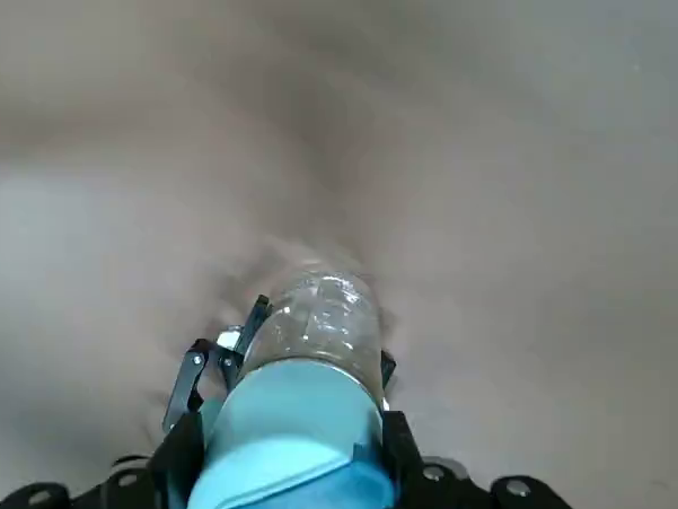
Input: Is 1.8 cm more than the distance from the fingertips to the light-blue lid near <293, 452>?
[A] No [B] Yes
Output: A
